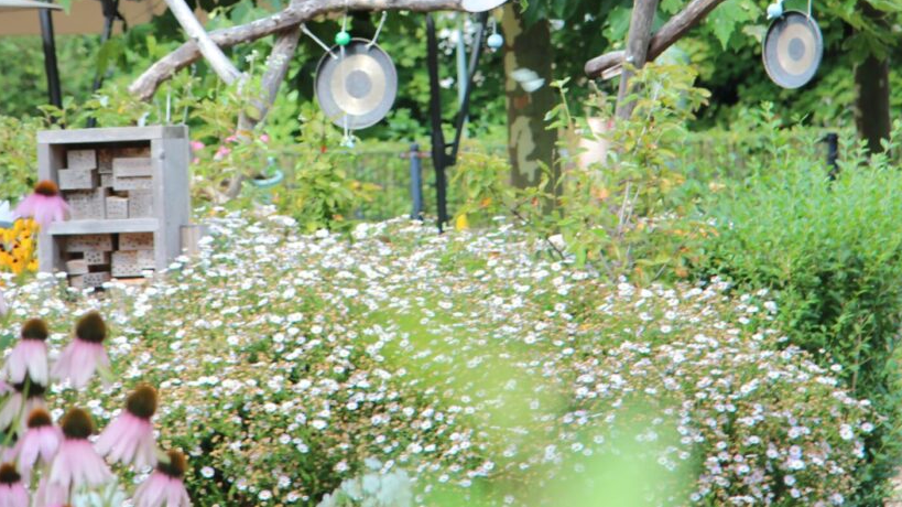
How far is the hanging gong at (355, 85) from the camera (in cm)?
1590.4
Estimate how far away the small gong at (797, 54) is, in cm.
1666.2
